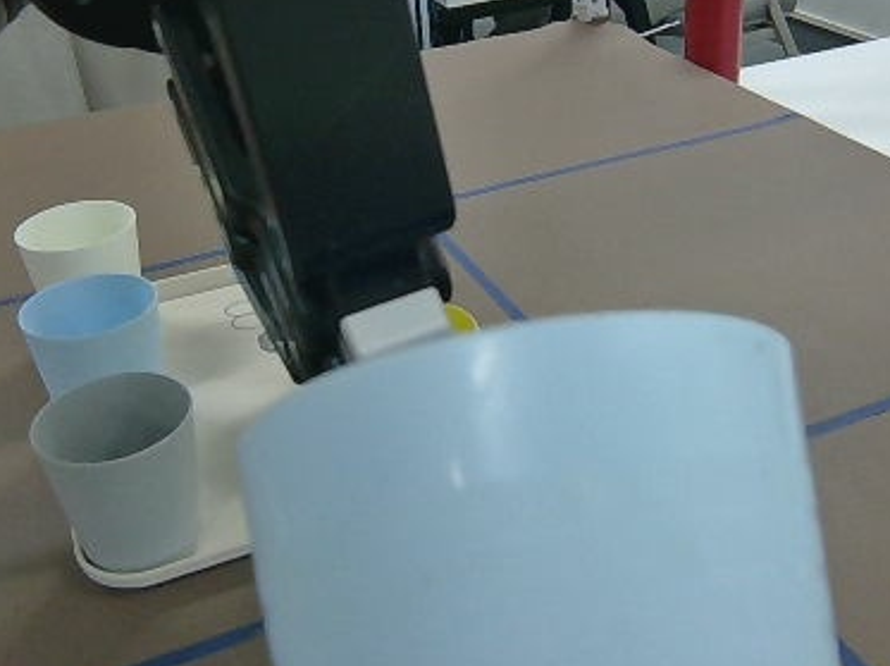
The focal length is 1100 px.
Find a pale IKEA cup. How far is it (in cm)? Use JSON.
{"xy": [545, 588], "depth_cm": 14.1}
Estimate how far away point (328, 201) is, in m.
0.193
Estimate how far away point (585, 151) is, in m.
1.013
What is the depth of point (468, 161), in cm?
101.1
